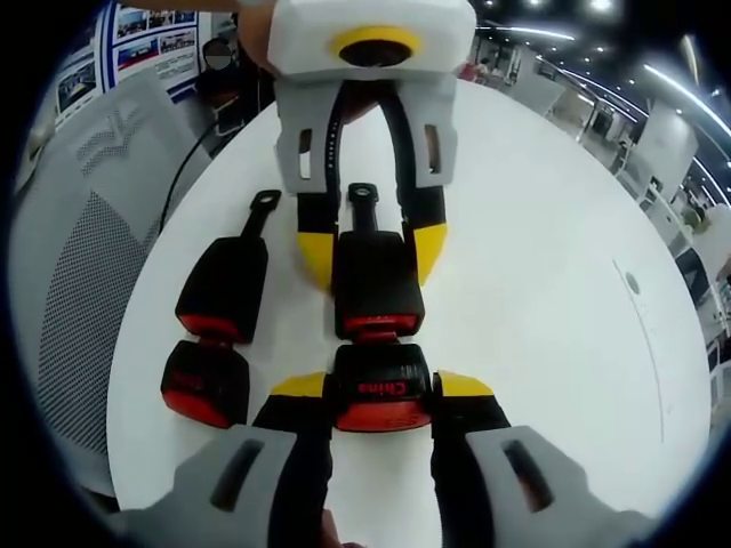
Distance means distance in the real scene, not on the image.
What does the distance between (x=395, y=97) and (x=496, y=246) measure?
17.5 centimetres

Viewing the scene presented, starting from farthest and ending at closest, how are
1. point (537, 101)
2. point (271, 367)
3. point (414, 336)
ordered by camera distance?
point (537, 101)
point (414, 336)
point (271, 367)

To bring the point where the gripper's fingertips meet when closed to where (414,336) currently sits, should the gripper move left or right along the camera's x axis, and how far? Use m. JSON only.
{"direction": "right", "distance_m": 0.024}

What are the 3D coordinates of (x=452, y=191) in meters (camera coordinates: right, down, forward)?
(0.095, -0.097, 0.263)

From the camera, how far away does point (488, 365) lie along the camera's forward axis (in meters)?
0.145

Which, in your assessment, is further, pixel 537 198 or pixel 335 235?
pixel 537 198

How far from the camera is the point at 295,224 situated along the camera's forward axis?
20.6 centimetres

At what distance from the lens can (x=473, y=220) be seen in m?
0.236

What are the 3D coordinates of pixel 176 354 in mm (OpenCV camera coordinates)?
(-110, 45, 97)

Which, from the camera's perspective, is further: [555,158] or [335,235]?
[555,158]

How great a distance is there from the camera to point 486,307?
0.174m

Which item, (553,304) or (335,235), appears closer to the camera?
(335,235)

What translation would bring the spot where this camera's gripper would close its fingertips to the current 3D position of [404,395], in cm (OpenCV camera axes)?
(1.1, -0.6, -2.4)

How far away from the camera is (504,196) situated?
27.6 cm

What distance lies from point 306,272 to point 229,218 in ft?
0.365

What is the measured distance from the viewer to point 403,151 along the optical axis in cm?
11.7

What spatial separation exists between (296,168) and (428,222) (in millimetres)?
79

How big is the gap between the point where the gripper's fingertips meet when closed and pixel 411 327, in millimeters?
38

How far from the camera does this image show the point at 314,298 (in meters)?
0.165

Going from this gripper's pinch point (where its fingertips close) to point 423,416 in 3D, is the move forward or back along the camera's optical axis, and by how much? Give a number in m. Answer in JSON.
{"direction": "back", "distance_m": 0.027}

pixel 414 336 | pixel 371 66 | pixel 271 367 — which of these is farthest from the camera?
pixel 414 336

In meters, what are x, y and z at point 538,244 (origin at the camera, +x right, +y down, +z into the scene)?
(0.191, -0.033, 0.231)

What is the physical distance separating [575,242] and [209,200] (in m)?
0.471

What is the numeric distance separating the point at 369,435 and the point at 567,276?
25.4cm

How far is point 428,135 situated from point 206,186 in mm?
274

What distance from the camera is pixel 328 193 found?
119 mm

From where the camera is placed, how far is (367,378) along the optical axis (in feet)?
0.354
